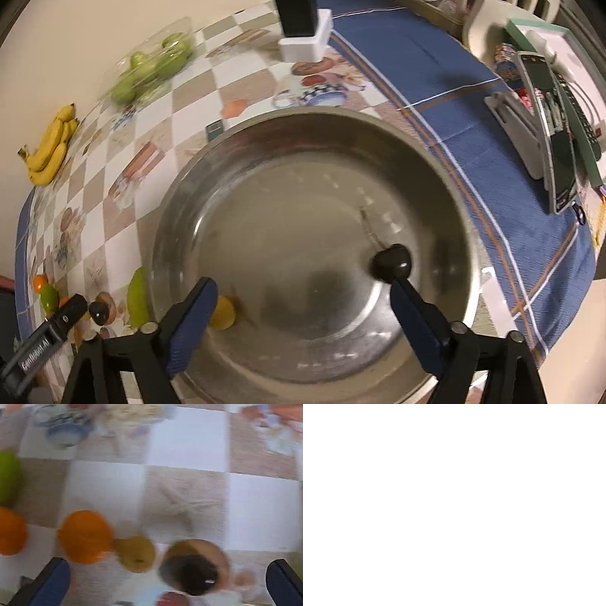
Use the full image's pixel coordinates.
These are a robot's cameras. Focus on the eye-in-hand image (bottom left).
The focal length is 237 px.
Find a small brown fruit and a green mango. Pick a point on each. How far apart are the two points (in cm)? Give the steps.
Small brown fruit: pixel (136, 552), depth ~ 14.6 cm
Green mango: pixel (1, 479), depth ~ 16.1 cm
Gap in the image plane ~ 12.7 cm
Depth gap = 16.1 - 14.6 = 1.5 cm
Total distance = sqrt(gap in the image plane**2 + depth gap**2) = sqrt(12.7**2 + 1.5**2) = 12.8 cm
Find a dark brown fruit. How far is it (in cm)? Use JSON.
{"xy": [193, 569], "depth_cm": 14.5}
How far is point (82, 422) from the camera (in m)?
0.208
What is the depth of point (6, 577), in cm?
15.9
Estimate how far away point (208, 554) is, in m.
0.167
